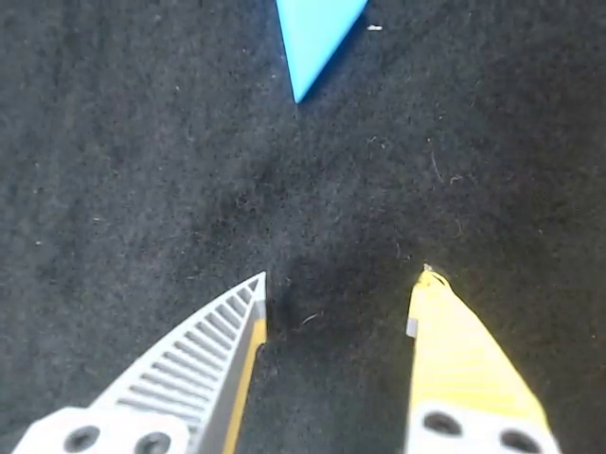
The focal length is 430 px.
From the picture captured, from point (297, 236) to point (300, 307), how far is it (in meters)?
0.023

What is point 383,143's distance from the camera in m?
0.133

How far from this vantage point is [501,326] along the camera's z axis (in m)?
0.138

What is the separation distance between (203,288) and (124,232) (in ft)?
0.097

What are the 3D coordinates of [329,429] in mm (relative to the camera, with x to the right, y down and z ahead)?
(12, 68, 141)

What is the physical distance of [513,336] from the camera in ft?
0.453

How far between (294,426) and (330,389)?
1.7cm

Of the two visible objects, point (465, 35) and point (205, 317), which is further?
point (465, 35)

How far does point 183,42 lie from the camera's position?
0.431ft

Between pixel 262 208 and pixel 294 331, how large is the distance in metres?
0.040

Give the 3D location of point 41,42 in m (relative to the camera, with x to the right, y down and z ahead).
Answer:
(-0.074, -0.053, 0.127)

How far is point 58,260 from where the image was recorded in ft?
0.440

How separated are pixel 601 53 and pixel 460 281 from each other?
8.1cm

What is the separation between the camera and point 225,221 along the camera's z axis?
13.3 cm

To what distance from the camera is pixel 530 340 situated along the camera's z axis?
0.455 ft

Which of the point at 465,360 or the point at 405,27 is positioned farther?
the point at 405,27

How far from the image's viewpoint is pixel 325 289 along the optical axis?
13.6cm

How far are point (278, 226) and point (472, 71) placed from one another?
7.5 centimetres

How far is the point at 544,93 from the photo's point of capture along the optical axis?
131mm

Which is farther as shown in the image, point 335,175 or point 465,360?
point 335,175

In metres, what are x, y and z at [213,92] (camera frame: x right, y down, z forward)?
(-0.024, -0.040, 0.132)
